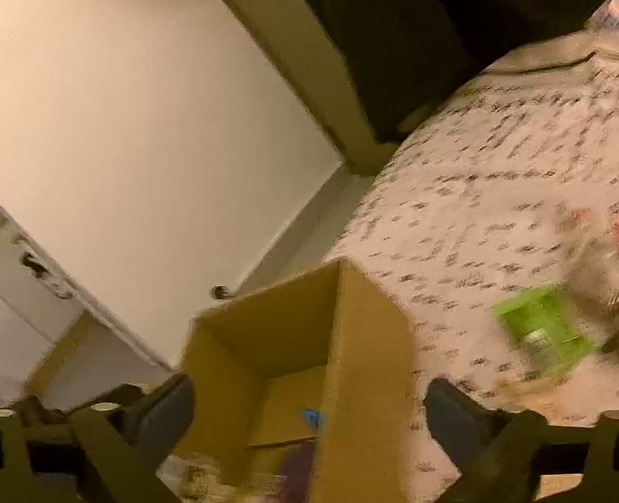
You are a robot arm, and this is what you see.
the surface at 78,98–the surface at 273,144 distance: 648 mm
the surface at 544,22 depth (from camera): 422 mm
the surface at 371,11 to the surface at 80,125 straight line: 974 mm
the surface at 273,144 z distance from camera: 1546 mm
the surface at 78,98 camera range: 1168 mm
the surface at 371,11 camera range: 507 mm
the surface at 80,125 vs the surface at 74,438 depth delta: 1104 mm
